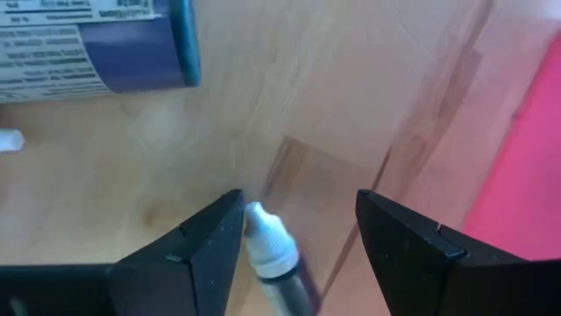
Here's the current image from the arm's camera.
Prompt: Which of the blue bottle at (95, 44) or the white-capped dropper bottle at (272, 250) leaves more empty space between itself and the top of the image?
Response: The white-capped dropper bottle.

Prompt: If the image were displayed upside down on a monitor, which of the white-capped dropper bottle at (272, 250) or the blue bottle at (95, 44) would a viewer see further up the screen?
Response: The white-capped dropper bottle.

Prompt: In a depth map coloured red for near and blue for far, would the blue bottle at (95, 44) be redder than the white-capped dropper bottle at (272, 250)?
Response: Yes.

Prompt: Suppose the lens is sharp at the distance of the white-capped dropper bottle at (272, 250). Is the blue bottle at (95, 44) blurry from being behind the focus or in front of the focus?
Response: In front of the focus.

